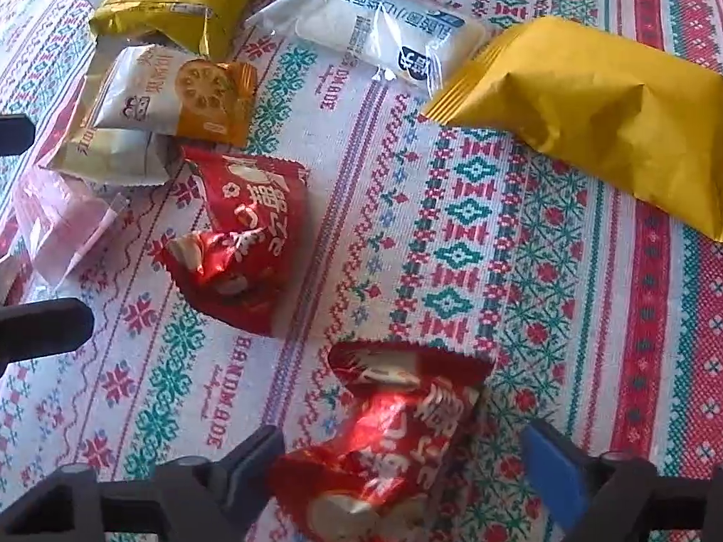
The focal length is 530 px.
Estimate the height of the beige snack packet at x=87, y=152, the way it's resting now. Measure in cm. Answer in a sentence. Its top is 2.8 cm up.
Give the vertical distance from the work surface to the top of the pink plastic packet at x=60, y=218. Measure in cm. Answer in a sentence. It reaches 3.1 cm.
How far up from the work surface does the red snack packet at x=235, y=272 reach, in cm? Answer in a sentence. Its top is 3.4 cm up.
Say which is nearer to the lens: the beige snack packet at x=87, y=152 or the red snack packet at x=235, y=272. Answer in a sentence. The red snack packet is the nearer one.
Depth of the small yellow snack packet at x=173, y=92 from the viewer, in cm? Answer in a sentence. Its depth is about 19.8 cm.
